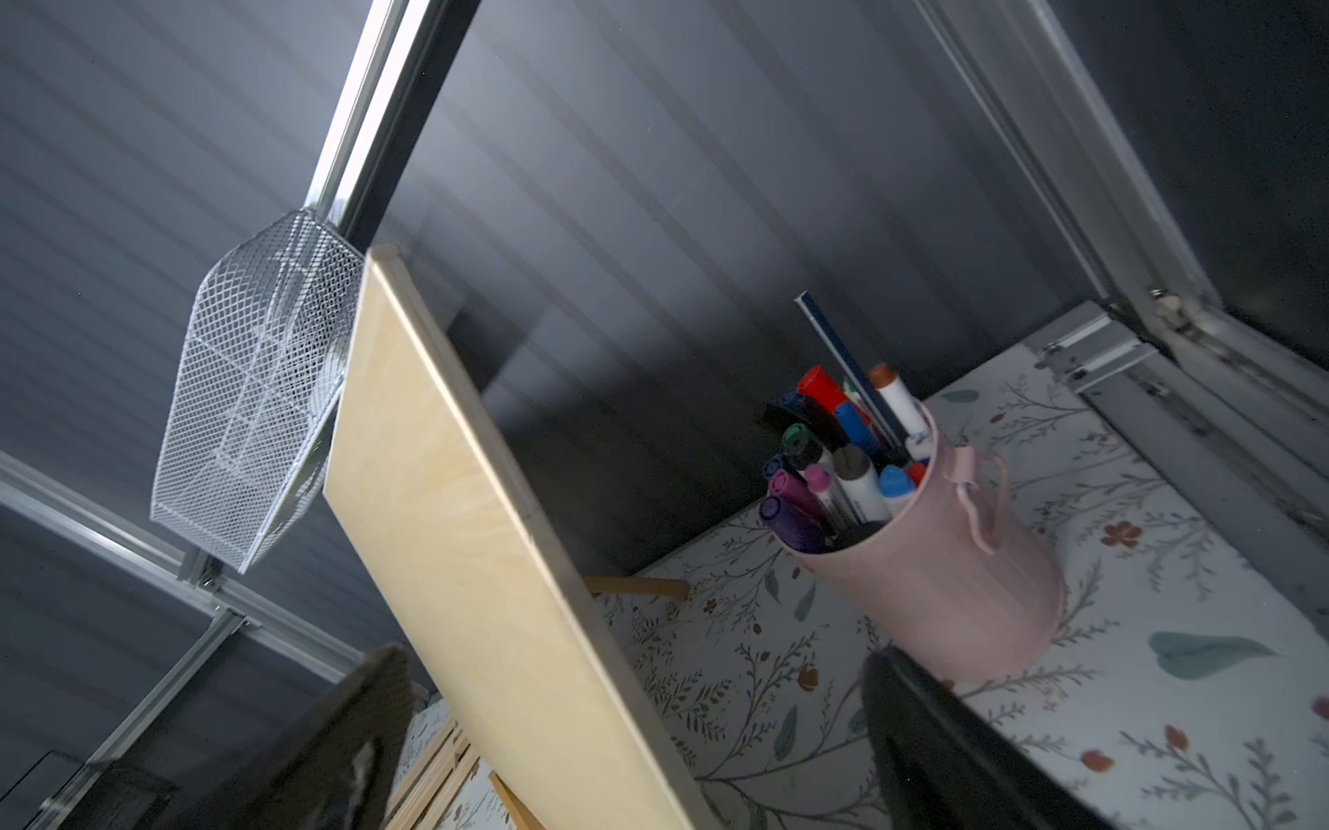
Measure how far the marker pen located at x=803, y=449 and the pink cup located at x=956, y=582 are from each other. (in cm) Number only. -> 8.4
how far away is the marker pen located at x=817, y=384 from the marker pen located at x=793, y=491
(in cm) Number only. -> 5.3
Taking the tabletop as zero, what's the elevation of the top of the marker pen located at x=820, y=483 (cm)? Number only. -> 13.8
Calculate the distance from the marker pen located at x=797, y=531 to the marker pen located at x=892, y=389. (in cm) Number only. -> 7.3
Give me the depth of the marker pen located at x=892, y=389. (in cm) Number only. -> 20.8
